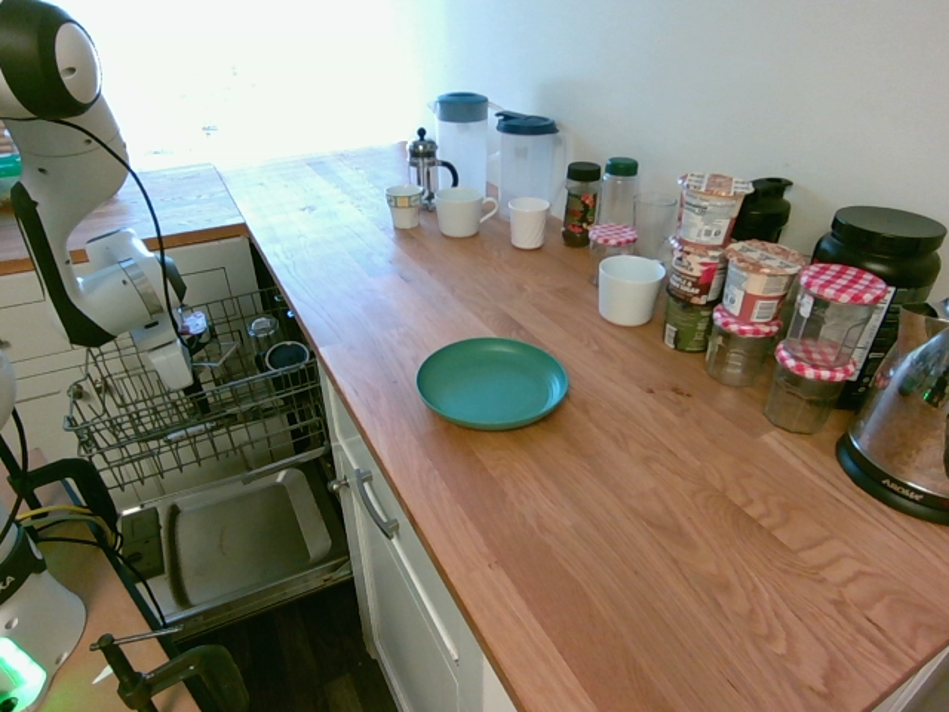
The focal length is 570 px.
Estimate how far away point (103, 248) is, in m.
0.87
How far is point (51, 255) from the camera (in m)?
0.73
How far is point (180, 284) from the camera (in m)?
0.88
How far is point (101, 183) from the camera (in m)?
0.70
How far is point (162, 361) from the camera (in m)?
0.93
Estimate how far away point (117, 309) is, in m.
0.83
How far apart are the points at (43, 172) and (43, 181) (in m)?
0.01
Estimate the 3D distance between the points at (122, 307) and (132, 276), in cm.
4.8
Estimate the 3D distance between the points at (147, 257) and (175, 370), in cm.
19.0
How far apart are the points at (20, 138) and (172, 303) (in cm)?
29.4
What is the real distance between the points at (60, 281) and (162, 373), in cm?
22.0
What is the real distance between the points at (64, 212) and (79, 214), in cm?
1.5
